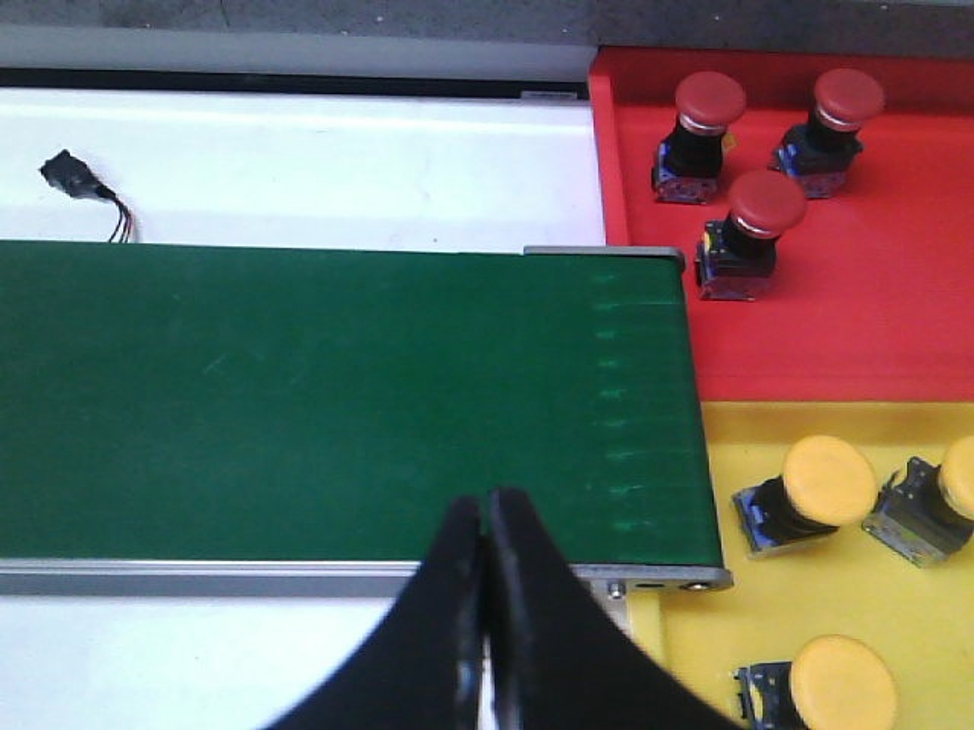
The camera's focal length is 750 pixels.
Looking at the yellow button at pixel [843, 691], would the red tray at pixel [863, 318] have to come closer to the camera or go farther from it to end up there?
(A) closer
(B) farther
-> (A) closer
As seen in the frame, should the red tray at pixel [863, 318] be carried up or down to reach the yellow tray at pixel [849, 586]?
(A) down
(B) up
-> (A) down
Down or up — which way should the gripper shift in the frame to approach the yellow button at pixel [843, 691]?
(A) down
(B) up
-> (A) down
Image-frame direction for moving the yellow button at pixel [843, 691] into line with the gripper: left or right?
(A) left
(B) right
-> (A) left
